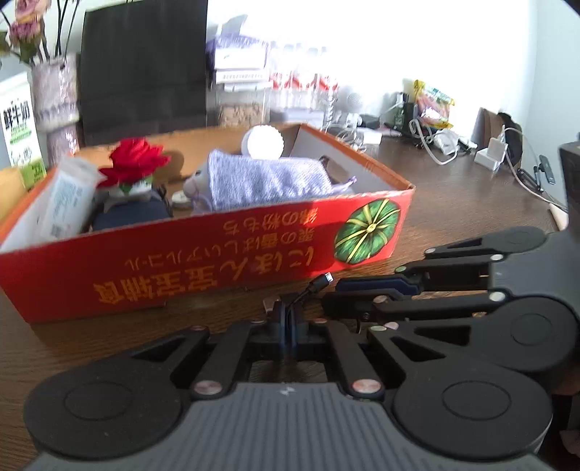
**Question:** how much further back is the point at (393, 247) compared to the point at (251, 287)
**Answer:** 36 millimeters.

**Question:** ok so the point at (233, 158) and the point at (118, 306), which one is further away from the camera in this shot
**Answer:** The point at (233, 158).

**Question:** Find the depth of the point at (246, 203).
**Answer:** 191 millimeters.

**Question:** Assess if the point at (201, 450) is at a larger distance from the camera than the point at (86, 298). Reply YES or NO.
**Answer:** NO.

**Question:** What is the direct line distance between the point at (118, 306) and the point at (233, 158)?
**Answer:** 151 millimeters.

